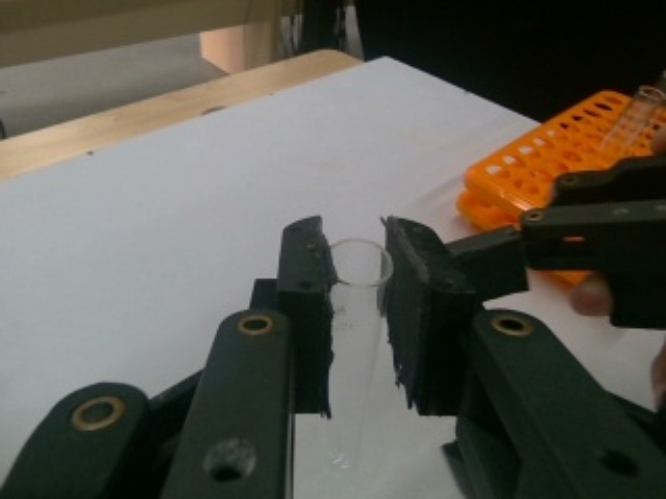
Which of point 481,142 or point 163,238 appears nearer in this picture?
point 163,238

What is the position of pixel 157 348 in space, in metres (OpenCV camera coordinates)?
(-0.098, 0.055, 0.246)

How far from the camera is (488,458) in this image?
7.2cm

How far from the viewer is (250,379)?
61 millimetres

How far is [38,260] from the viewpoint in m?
0.28

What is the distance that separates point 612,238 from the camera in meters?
0.14

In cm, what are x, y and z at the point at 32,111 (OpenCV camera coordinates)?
(-117.3, -54.0, 168.6)

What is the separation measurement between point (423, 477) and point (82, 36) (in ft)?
5.02

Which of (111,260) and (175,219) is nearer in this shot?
(111,260)

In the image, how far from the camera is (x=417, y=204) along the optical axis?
36.8cm

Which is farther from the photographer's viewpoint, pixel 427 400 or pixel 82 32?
pixel 82 32

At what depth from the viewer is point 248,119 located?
443mm

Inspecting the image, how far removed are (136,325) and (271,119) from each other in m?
0.26

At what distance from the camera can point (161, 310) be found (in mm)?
265

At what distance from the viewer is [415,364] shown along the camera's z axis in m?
0.09

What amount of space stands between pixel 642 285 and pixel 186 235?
0.860ft

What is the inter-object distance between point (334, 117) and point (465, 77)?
832mm
